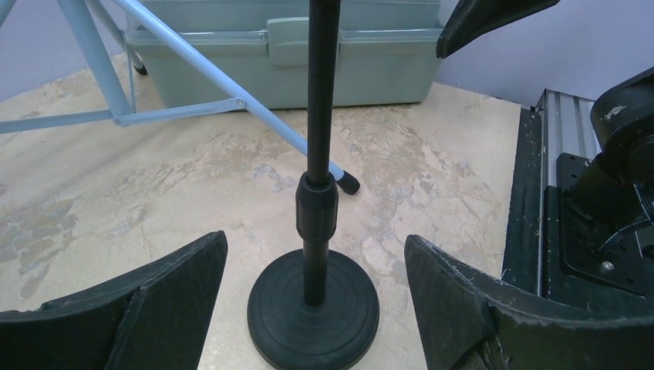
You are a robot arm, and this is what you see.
> How far should the end effector advance along its axis to be level with the black round-base pole at [314, 300]?
A. 5 cm
B. 3 cm
B
